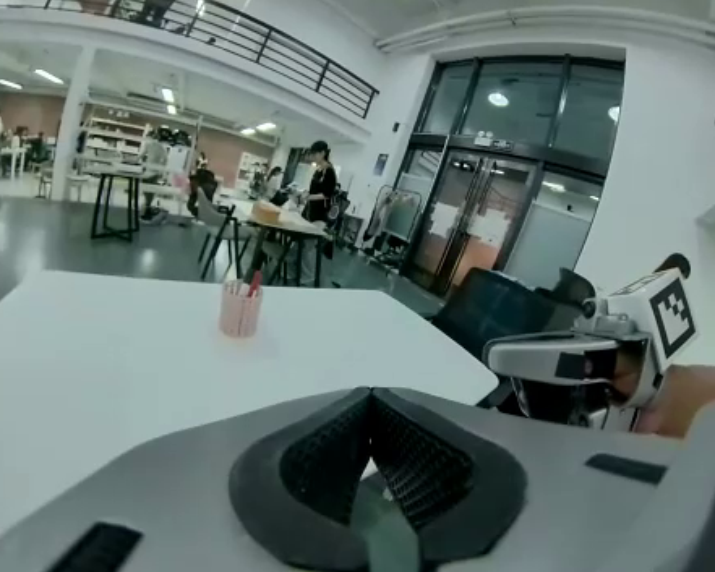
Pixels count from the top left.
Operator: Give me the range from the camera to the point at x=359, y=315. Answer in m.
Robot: 0.81 m.
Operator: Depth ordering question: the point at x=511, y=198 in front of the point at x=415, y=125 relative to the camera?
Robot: Yep.
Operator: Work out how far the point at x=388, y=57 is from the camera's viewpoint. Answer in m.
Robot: 4.34 m.
